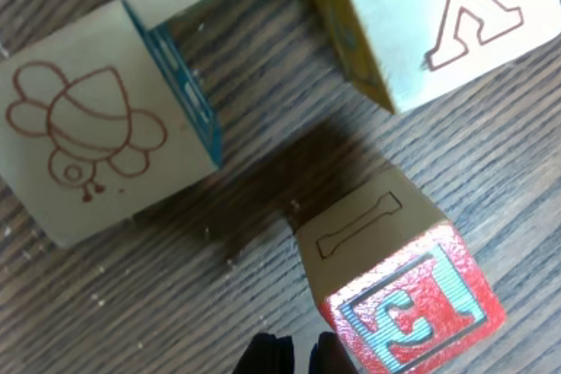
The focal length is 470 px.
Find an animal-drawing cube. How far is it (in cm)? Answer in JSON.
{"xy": [85, 117], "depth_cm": 7.1}
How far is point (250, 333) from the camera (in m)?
0.13
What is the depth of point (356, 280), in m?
0.09
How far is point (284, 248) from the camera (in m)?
0.12
